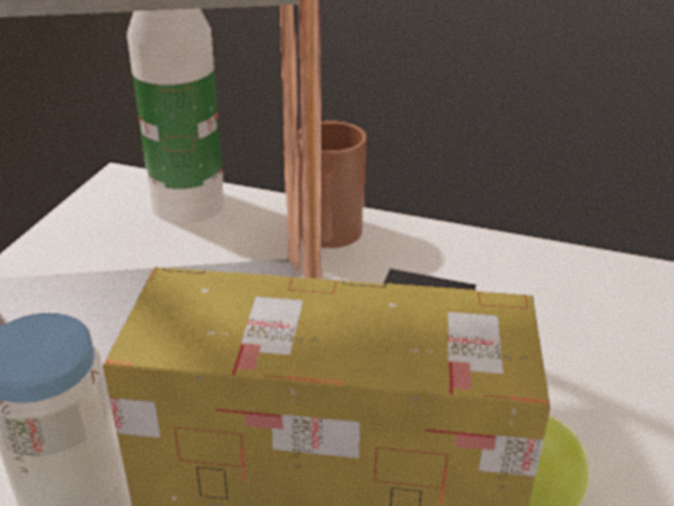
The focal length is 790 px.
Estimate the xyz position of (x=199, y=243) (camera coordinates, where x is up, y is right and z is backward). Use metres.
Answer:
(0.009, -0.135, -0.764)

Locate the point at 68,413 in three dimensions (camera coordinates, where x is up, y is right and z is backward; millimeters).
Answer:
(-85, -142, -413)

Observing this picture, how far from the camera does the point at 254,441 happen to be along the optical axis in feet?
1.048

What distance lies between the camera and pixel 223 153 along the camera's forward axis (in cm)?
261.7

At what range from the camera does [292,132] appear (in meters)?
0.648

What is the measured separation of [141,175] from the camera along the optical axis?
0.875 metres

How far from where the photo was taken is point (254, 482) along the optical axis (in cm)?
33.4

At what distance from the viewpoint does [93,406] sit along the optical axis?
428mm

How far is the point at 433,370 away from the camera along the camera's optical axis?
0.304m

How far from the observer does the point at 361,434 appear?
31.0 cm

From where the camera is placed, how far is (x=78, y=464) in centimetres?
43.4
